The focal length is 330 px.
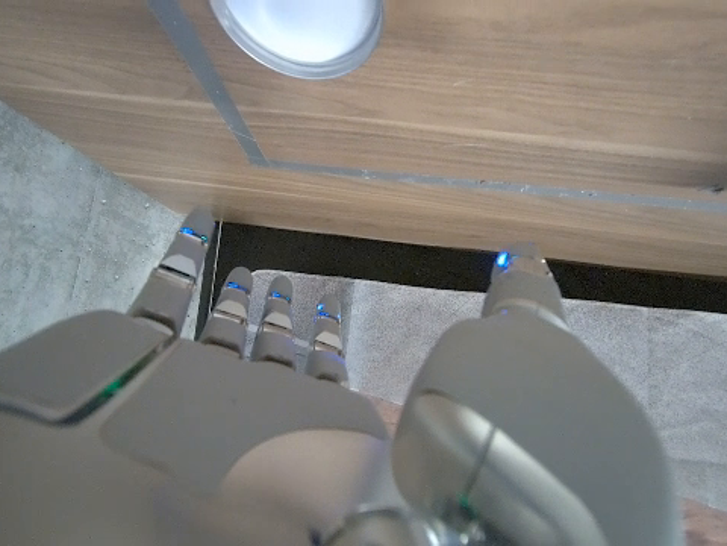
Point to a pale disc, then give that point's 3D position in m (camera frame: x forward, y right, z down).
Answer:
(299, 28), at (0.177, -0.034, -0.119)

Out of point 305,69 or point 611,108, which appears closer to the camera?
point 305,69

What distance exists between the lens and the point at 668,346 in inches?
20.31

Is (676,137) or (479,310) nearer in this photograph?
(676,137)

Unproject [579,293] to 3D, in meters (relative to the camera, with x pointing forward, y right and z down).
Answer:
(0.559, 0.340, 0.031)

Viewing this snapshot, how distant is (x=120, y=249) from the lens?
1.476ft

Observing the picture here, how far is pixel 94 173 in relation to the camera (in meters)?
0.391

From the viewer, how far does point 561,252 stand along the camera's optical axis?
0.532m

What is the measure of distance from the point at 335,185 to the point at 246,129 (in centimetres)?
12.0

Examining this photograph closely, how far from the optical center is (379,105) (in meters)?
0.243

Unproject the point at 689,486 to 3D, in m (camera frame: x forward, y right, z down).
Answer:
(0.489, 0.446, 0.271)

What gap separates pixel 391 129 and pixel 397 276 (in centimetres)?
31.1

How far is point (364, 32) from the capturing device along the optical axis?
0.583 ft

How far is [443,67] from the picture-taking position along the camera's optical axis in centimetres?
20.6

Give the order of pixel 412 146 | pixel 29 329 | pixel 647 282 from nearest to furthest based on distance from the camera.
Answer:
pixel 412 146 < pixel 29 329 < pixel 647 282

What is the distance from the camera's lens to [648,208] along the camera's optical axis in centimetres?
35.9

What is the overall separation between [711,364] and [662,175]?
1.256 feet

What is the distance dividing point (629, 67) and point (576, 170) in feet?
0.384
